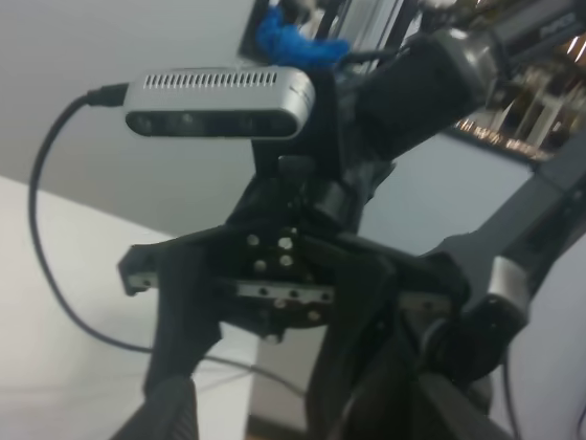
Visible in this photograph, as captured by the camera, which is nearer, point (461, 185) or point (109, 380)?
point (109, 380)

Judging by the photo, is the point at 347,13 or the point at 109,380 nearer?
the point at 109,380

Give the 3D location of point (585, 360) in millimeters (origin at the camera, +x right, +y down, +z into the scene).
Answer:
(621, 299, 1372)

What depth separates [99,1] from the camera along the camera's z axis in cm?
107.2

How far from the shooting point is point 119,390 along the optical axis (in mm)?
428

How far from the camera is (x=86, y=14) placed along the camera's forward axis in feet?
3.535

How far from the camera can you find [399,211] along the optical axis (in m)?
1.318

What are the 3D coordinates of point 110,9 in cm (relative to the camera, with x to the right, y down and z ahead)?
(-30.8, -35.4, 108.2)

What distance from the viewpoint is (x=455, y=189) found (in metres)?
1.299

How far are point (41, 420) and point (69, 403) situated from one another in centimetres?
2.3

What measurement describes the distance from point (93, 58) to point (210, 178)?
0.310 metres

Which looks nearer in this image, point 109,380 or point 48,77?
point 109,380

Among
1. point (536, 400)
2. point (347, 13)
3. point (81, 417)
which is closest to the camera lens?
point (81, 417)

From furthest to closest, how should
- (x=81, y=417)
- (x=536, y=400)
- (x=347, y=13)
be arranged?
(x=536, y=400)
(x=347, y=13)
(x=81, y=417)

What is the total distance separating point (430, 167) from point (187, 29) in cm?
53.4

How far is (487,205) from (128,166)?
0.729 m

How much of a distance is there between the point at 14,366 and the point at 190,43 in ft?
2.692

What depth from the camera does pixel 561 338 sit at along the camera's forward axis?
53.08 inches

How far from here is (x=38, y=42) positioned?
1.079 m

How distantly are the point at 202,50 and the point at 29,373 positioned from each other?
2.699 ft

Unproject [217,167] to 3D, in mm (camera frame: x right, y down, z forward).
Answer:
(-150, -105, 1256)

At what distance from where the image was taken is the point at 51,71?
1112mm

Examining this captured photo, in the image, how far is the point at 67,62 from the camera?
1109mm
